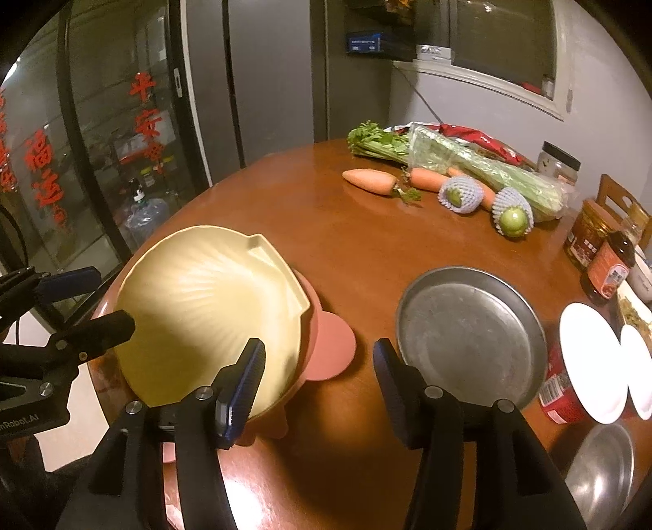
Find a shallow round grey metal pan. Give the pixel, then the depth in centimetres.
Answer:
column 469, row 338, 17.5 cm
